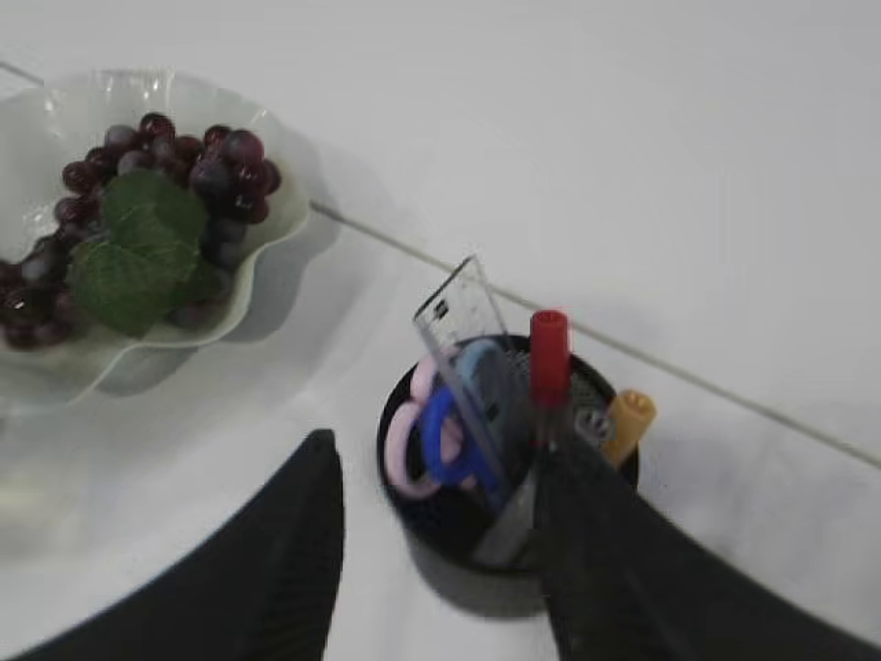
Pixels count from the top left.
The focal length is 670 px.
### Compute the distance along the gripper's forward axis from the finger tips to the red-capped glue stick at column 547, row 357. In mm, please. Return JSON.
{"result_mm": 77}

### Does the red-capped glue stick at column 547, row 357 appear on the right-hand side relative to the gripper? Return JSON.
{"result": true}

